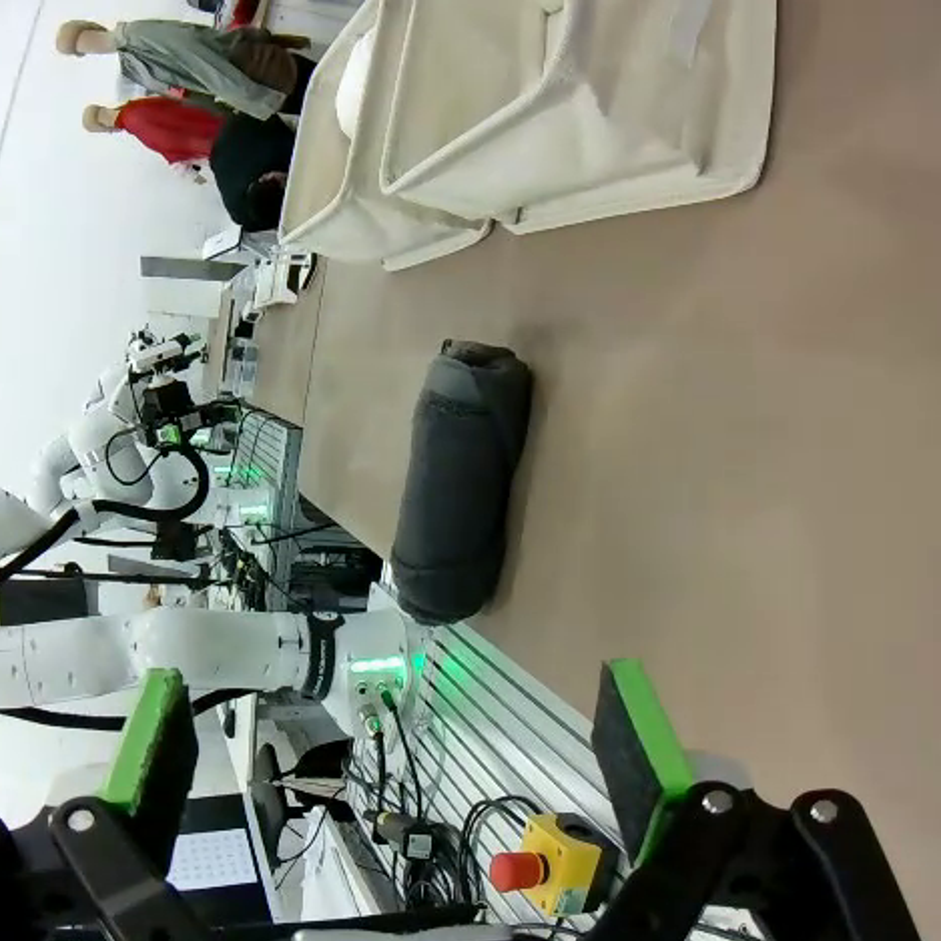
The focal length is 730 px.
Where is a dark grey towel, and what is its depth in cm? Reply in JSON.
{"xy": [476, 396], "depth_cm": 48.6}
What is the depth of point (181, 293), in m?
4.51
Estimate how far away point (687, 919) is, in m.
0.08
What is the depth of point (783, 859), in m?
0.10
